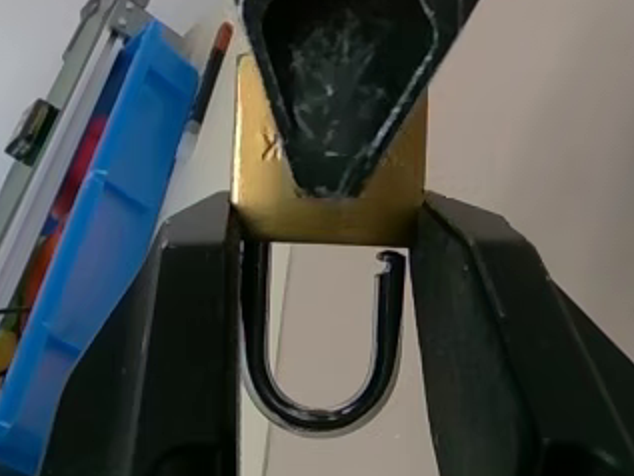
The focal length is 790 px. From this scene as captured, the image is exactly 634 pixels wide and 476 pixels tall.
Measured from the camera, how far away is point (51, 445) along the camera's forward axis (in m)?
0.066

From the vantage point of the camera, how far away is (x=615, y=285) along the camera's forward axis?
0.213m

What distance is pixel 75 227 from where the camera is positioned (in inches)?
19.14

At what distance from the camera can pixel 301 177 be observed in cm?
7.2

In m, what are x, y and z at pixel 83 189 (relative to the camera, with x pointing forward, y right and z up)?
(0.505, -0.153, 0.032)

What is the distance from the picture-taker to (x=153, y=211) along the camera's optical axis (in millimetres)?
543

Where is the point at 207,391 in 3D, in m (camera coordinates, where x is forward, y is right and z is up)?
(0.068, -0.009, -0.013)

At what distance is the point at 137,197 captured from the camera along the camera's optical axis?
53.5cm

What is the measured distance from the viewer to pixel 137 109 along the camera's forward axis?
574mm

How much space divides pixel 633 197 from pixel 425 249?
149mm

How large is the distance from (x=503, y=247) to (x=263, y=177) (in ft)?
0.102

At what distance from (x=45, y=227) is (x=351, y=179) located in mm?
518

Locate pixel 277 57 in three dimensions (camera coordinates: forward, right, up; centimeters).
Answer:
(6.9, -0.4, 1.6)

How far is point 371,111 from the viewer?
2.75 inches

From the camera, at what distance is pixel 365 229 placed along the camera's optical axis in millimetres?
97
